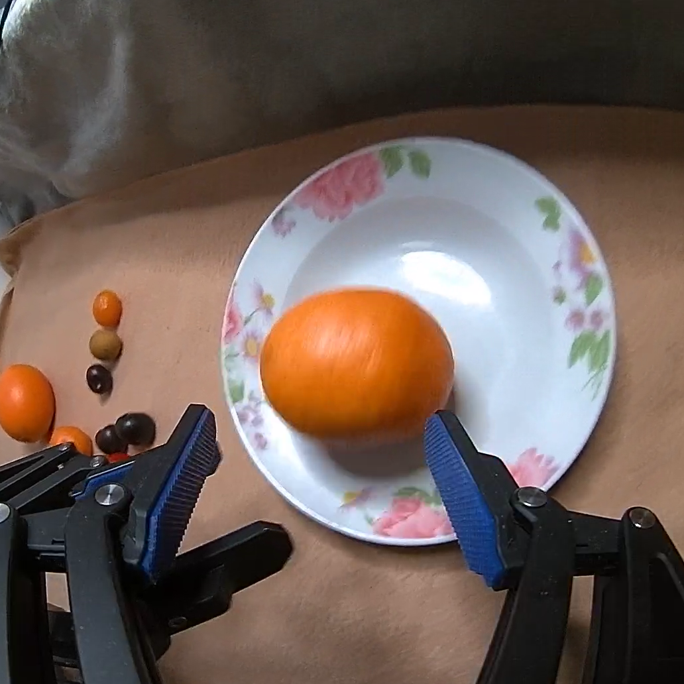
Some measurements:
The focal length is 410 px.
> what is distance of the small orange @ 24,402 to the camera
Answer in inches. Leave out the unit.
11.6
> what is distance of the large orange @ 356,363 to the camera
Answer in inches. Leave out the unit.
4.9
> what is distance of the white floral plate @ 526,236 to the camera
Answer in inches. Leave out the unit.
6.2
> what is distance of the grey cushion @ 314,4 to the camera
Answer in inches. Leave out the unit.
5.2
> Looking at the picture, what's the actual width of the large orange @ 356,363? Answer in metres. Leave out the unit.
0.069
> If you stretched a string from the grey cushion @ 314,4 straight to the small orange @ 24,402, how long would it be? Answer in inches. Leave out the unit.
14.6
